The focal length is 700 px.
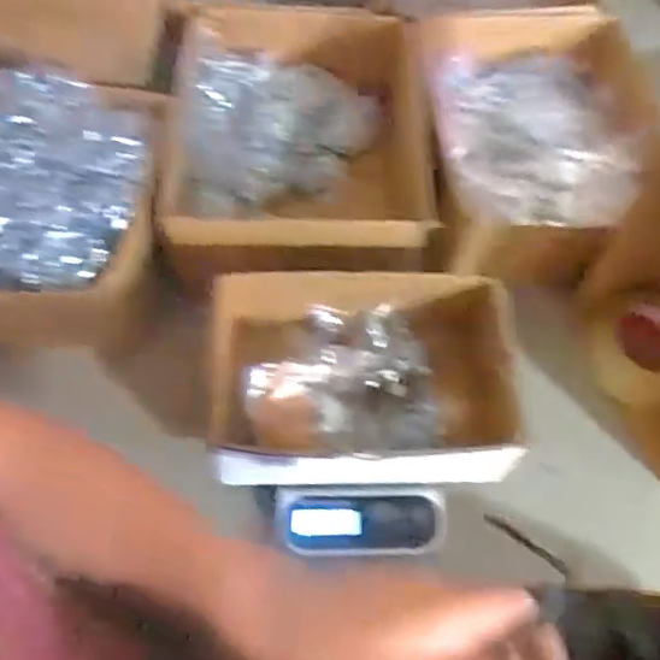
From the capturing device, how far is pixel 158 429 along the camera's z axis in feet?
2.163

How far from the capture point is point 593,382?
722 millimetres

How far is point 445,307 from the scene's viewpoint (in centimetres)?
62.9

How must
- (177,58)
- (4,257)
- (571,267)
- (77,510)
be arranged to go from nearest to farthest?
(77,510), (4,257), (571,267), (177,58)

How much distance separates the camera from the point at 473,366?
628 mm

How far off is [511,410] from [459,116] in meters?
0.398

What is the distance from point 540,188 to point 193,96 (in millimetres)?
395

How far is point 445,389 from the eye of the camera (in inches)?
25.20

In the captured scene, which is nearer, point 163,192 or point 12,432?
point 12,432

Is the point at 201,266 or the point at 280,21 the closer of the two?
the point at 201,266

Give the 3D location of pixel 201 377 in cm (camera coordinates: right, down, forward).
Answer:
(-11.8, 4.4, 64.5)

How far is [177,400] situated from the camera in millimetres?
653

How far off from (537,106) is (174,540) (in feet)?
2.175

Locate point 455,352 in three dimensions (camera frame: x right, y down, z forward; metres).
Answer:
(0.114, 0.020, 0.633)

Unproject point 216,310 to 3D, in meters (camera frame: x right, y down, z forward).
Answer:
(-0.102, -0.018, 0.627)

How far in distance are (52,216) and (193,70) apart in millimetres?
270

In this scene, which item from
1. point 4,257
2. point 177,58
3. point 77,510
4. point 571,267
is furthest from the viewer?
point 177,58

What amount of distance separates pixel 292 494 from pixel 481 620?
29.9 cm

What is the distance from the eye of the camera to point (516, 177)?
78.5cm

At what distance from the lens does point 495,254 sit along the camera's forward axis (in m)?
0.710

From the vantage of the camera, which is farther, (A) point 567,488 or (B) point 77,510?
(A) point 567,488

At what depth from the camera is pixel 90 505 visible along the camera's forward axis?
1.329 feet

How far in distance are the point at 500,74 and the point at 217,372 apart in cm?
52.3
